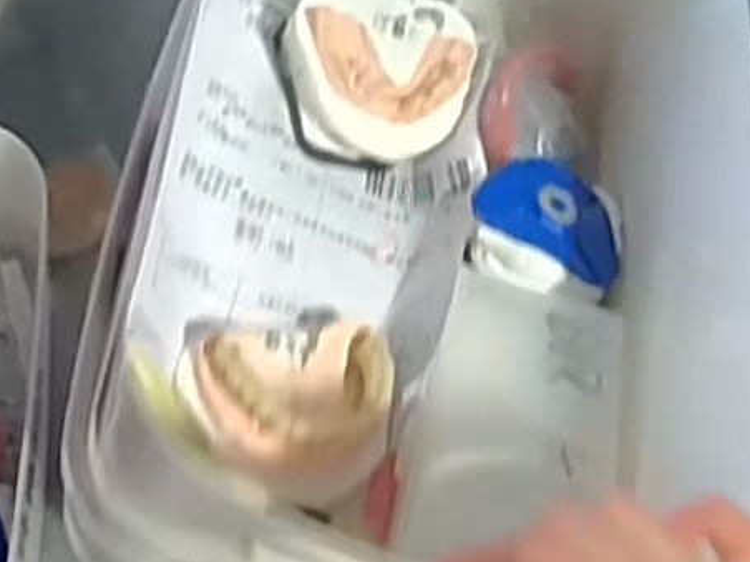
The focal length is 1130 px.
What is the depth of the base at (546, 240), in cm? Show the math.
Edges: (471, 238), (619, 238)
True size ≈ 6.0 cm
Size in the image = 619 − 471 = 148 px
Distance from the camera = focal length × true size / size in the image = 1130 × 6.0 / 148 = 45.8 cm
